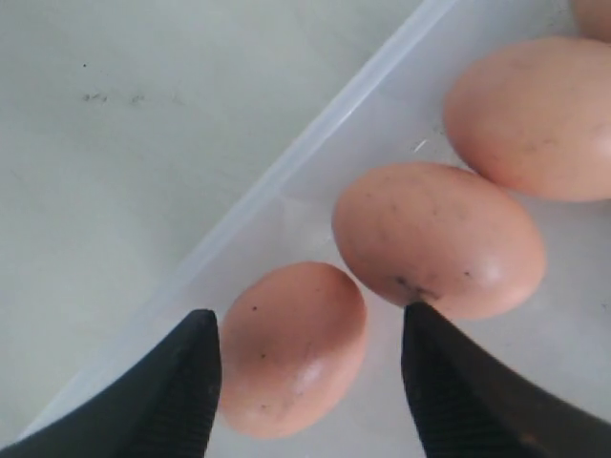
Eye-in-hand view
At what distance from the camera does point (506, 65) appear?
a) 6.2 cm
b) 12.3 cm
b)
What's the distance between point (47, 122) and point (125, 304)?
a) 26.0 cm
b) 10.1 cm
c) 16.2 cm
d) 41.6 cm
b)
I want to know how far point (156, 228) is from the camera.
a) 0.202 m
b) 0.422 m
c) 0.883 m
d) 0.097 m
a)
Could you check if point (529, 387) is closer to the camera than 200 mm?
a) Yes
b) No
a)
